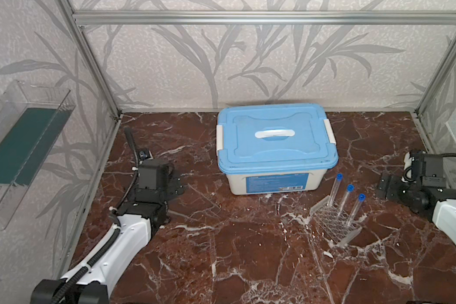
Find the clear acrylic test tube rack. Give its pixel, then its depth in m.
(339, 229), 0.907 m
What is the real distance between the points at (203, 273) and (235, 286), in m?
0.091
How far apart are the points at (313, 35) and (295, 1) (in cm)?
13.6
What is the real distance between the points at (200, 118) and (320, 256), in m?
0.650
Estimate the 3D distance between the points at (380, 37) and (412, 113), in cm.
37.7
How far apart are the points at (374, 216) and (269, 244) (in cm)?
33.1
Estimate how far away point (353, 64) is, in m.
1.130
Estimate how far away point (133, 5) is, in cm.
95.4
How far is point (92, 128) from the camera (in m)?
1.126
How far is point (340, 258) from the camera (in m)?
0.878
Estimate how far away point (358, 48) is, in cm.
108.1
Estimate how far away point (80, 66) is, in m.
1.045
